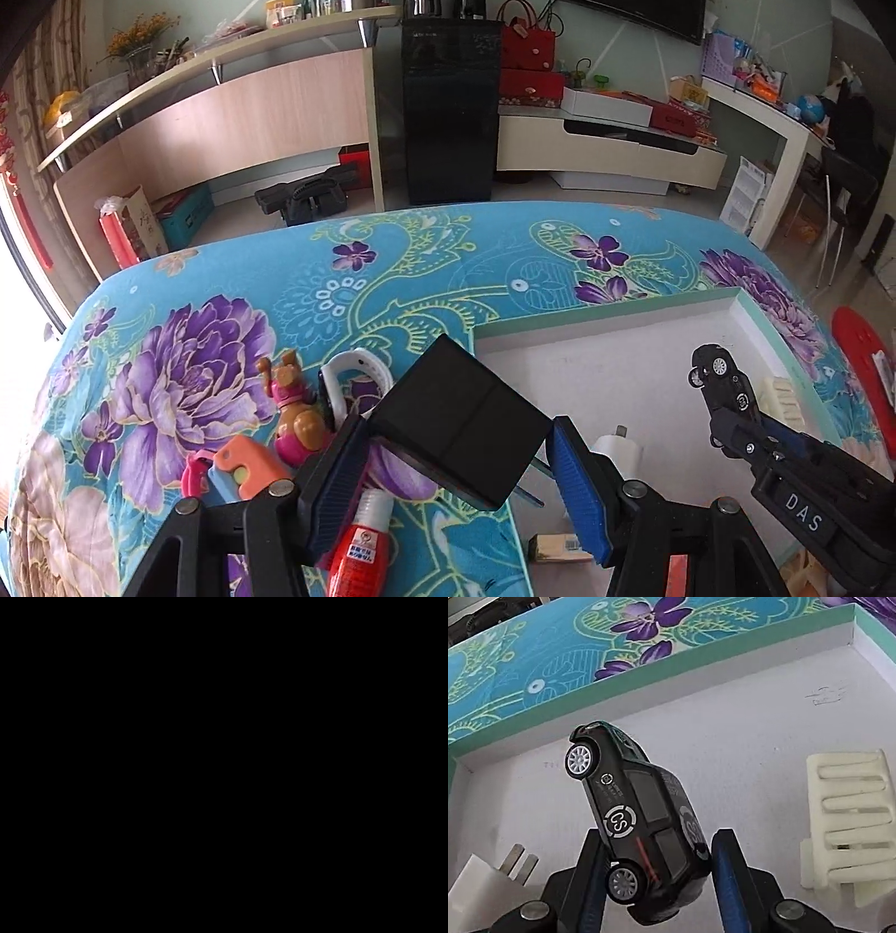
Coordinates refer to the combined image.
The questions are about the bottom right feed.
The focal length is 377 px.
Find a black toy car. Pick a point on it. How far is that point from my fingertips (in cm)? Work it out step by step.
Where the fingertips would meet: at (659, 847), depth ≈ 12.9 cm
Black toy car: at (646, 831), depth ≈ 11.0 cm
Forward = object depth - fingertip depth = 11.0 - 12.9 = -1.9 cm
Right of the fingertips ≈ -0.4 cm
Down from the fingertips ≈ -1.0 cm
Straight-line distance = sqrt(forward^2 + right^2 + down^2) = sqrt((-1.9)^2 + (-0.4)^2 + (-1.0)^2) = 2.2 cm
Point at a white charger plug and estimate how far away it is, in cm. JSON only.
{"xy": [480, 886], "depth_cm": 13.7}
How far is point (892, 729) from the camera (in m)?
0.174
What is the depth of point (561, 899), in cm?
8.4
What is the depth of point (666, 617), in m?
0.292
